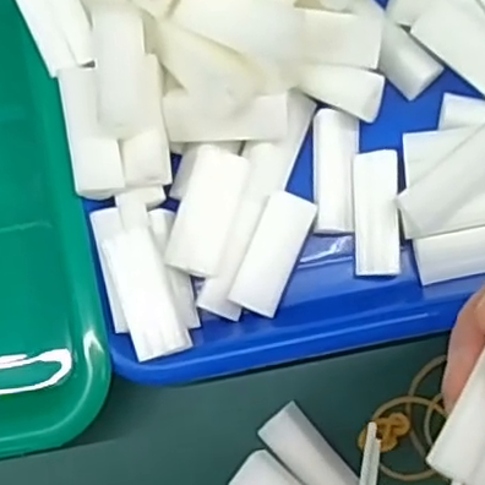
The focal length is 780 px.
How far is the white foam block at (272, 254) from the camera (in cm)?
28.9
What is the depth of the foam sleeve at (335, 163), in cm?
29.5
